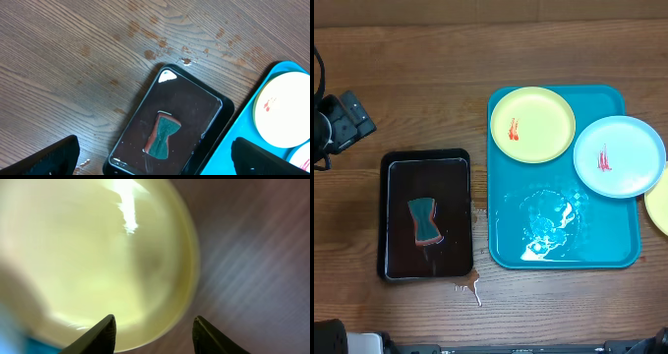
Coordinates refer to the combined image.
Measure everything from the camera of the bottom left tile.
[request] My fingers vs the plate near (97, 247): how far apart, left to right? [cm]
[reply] 4.8 to the left
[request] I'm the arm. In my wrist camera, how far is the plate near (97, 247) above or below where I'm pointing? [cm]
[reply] 3.0 up
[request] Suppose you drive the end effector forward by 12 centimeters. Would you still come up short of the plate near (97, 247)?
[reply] No.
